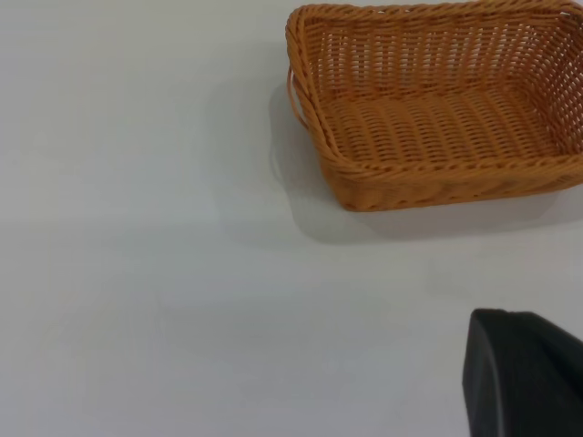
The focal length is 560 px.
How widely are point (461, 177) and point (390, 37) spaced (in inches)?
6.06

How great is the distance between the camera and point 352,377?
37.0 centimetres

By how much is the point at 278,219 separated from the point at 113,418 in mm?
180

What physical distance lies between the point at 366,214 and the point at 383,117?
0.099 metres

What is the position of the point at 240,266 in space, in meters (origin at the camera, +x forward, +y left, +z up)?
(0.407, 0.042, -0.030)

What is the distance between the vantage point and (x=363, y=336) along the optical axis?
387 mm

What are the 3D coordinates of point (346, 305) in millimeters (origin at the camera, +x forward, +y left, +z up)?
(398, -35, -57)

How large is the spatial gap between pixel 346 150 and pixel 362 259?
3.90 inches

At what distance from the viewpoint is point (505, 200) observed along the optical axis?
18.29 inches

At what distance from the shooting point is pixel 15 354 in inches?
14.11

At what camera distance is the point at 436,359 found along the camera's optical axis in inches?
15.05

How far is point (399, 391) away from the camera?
36.8 centimetres

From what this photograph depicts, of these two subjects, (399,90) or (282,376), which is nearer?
(282,376)

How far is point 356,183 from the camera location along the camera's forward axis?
387mm

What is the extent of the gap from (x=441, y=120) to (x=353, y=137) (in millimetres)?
83

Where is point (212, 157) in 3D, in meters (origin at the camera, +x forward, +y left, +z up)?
(0.461, 0.070, 0.056)

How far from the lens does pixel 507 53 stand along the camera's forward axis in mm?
504

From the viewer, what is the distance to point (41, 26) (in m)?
0.525

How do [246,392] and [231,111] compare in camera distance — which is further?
[231,111]

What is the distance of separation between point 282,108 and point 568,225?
0.852 ft
